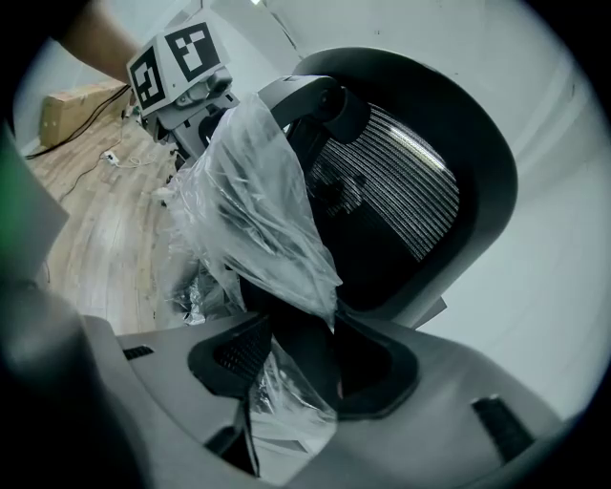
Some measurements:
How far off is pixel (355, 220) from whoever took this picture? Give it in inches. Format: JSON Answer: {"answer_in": 26.3}
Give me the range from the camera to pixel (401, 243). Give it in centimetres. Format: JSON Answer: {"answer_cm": 57.2}
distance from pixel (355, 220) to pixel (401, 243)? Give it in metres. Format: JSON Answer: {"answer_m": 0.236}
